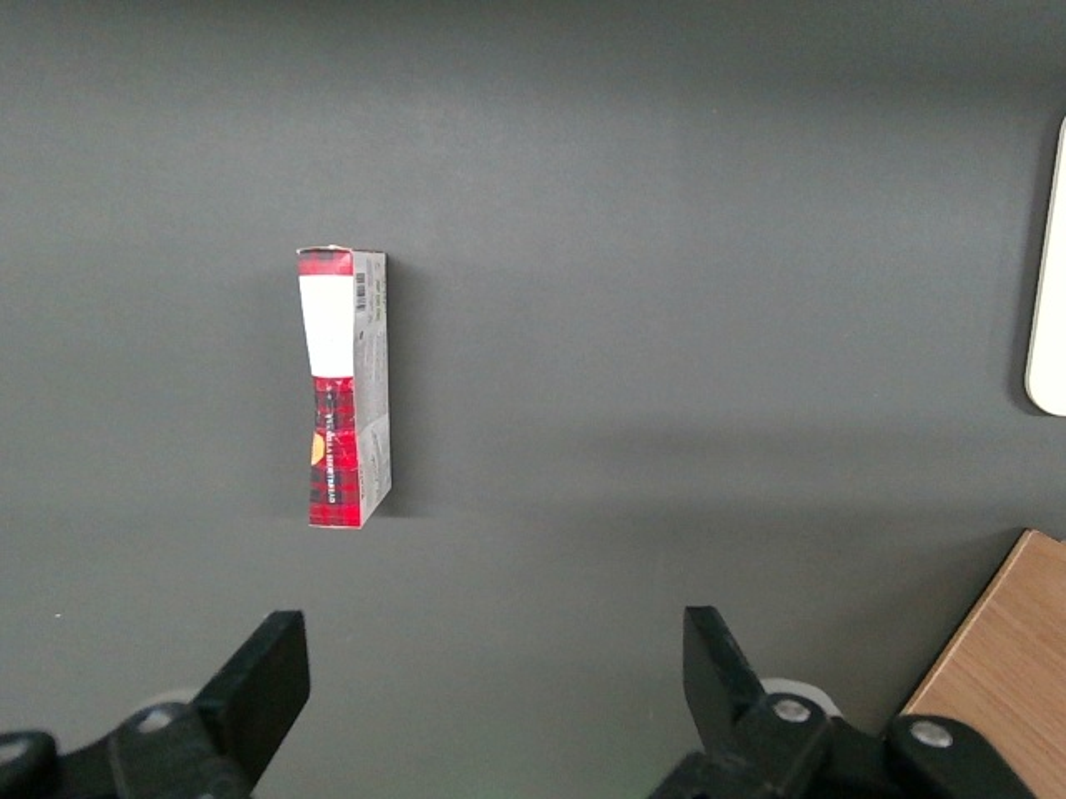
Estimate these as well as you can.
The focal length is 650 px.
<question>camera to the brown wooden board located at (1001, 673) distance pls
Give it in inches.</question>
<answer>21.6 inches from the camera.</answer>
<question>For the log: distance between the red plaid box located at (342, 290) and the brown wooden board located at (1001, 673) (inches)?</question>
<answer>roughly 24.5 inches</answer>
